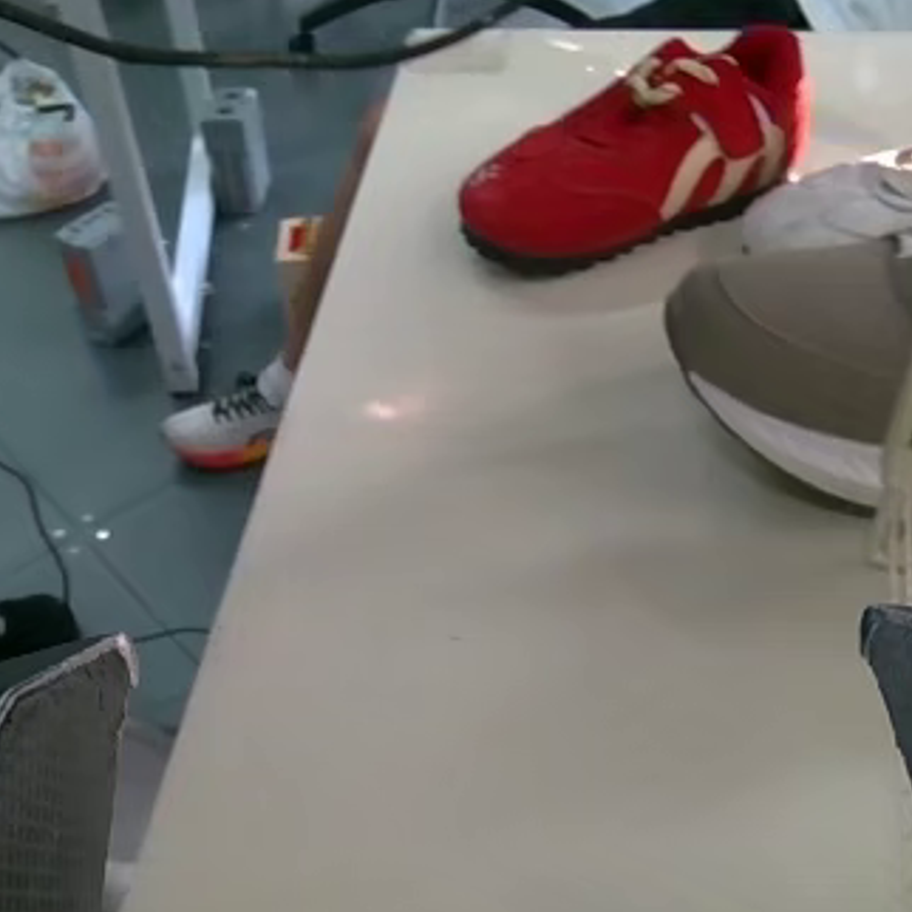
Q: Sweeping sideways from the photo's centre, which direction gets you to the red shoe before you hit the edge, right or left?
A: right
Q: Imagine arms parked at each side of the frame. Which arm, right or left, would need to stretch less to reach the red shoe?
A: right
